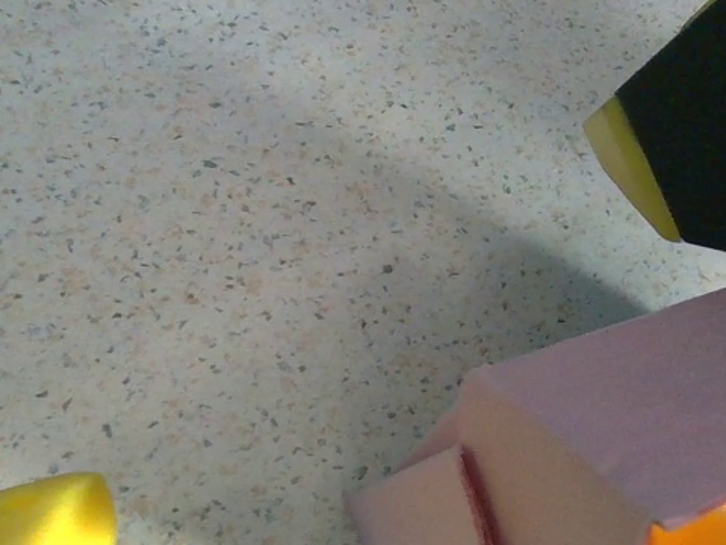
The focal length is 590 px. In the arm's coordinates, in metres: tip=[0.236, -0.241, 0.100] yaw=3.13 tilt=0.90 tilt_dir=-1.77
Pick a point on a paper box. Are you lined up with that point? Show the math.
Paper box: pixel (515, 536)
Going straight down, the gripper lands at: (311, 523)
Gap right in the picture ≈ 0.021 m
Gap up in the picture ≈ -0.004 m
Picture right, in the arm's axes = (cos(yaw), sin(yaw)) = (cos(3.13), sin(3.13)) = (-1.000, 0.012)
Picture up, in the arm's axes = (-sin(yaw), cos(yaw)) = (-0.012, -1.000)
Move = gap right · picture right + gap up · picture up = 0.021 · (-1.000, 0.012) + (-0.004) · (-0.012, -1.000) = (-0.021, 0.004) m
Target = tip + move = (0.236, -0.241) + (-0.021, 0.004) = (0.215, -0.237) m
Length of the move = √((-0.021)² + 0.004²) = 0.021 m
Lined up (within 0.02 m)? 0.021 ≥ 0.02, so no
